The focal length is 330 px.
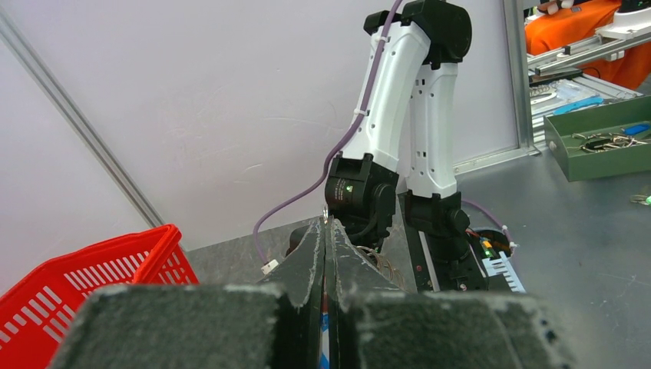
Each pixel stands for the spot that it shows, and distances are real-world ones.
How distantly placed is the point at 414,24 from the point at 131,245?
0.569 metres

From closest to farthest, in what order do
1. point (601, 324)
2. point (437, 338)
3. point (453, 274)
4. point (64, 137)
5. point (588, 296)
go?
1. point (437, 338)
2. point (601, 324)
3. point (588, 296)
4. point (453, 274)
5. point (64, 137)

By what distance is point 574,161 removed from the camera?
611 mm

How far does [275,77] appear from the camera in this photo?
30.03 inches

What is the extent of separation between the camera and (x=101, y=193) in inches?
33.45

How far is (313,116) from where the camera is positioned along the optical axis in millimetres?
801

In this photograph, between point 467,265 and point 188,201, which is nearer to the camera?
point 467,265

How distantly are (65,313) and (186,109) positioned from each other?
0.494m

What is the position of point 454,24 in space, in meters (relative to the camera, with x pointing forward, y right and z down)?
(0.427, 0.160, -0.208)

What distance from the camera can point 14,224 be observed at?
65.3 cm

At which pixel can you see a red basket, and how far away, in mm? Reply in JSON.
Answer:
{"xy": [92, 269], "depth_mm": 616}

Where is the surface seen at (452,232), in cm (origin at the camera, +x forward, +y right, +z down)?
(51.6, 19.0, 7.4)

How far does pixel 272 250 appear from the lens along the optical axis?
0.823m

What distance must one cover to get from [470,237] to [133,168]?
86.7 centimetres

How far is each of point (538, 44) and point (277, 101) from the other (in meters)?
1.052

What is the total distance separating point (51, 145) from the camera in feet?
2.506

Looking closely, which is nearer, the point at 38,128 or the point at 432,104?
the point at 432,104

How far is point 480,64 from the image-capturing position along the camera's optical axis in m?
0.719
